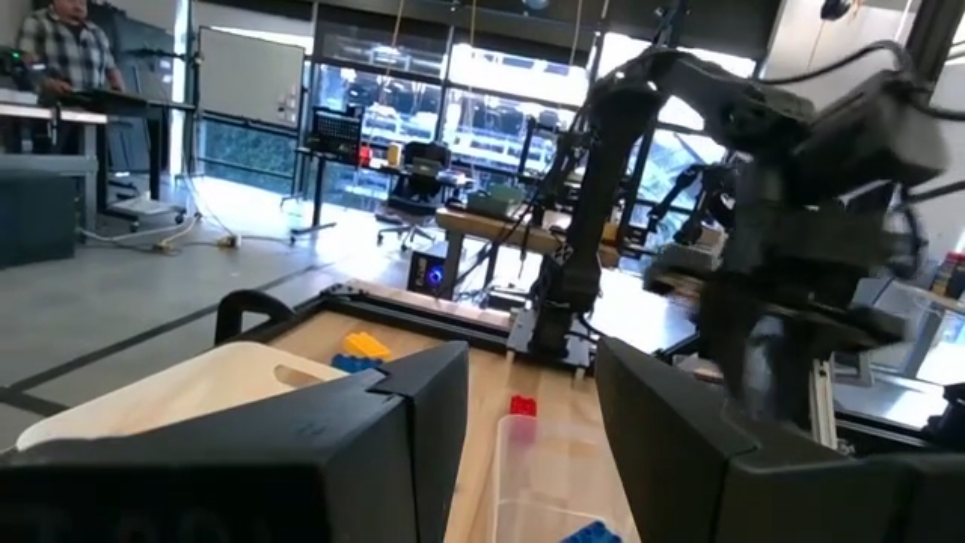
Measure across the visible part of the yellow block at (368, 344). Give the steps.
Actual size: about 5.8 cm
Endpoints: (344, 342), (386, 347)
Apparent size = sqrt((386 - 344)^2 + (347 - 342)^2) = 42 px
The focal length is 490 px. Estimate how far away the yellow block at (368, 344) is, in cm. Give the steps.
Depth = focal length * actual size / apparent size = 490 * 5.8 / 42 = 67.7 cm
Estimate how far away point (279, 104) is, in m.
4.383
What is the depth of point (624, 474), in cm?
8.9
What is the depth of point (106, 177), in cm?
354.7
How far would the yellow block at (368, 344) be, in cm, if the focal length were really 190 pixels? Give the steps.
Depth = focal length * actual size / apparent size = 190 * 5.8 / 42 = 26.2 cm
